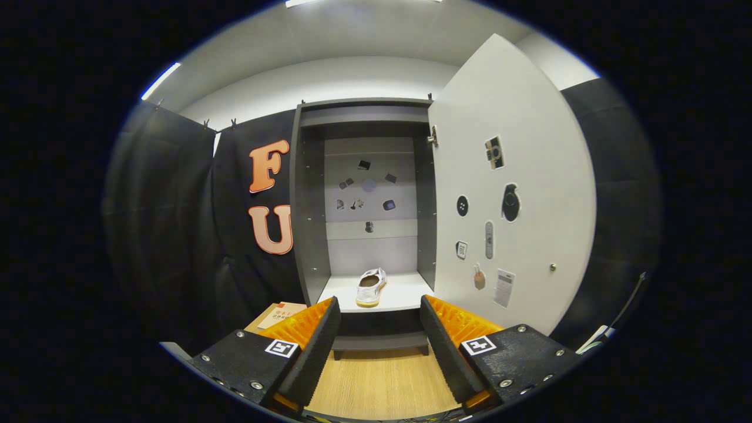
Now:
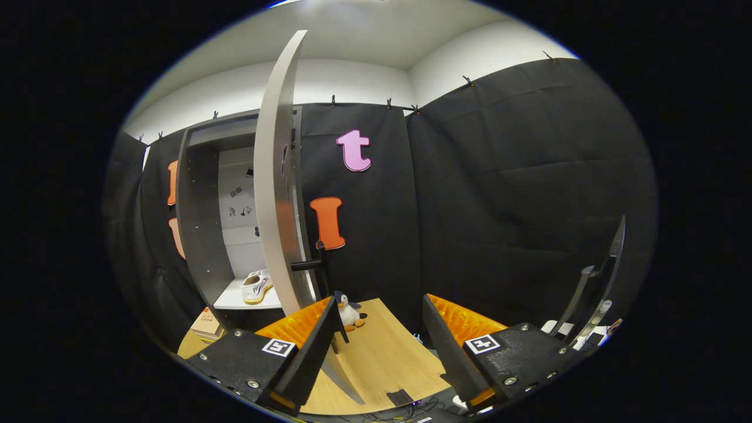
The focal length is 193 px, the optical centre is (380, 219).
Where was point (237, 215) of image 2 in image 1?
[346, 208]
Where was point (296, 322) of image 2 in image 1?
on the gripper
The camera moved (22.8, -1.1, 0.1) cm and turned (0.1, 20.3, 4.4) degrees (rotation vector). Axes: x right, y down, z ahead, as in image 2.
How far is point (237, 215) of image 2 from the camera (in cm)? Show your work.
In image 1: (346, 208)
Lens distortion: too large to triangulate
Depth ≈ 65.4 cm
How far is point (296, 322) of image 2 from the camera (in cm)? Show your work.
In image 1: it moves with the camera, so can't triangulate
Depth ≈ 9.7 cm
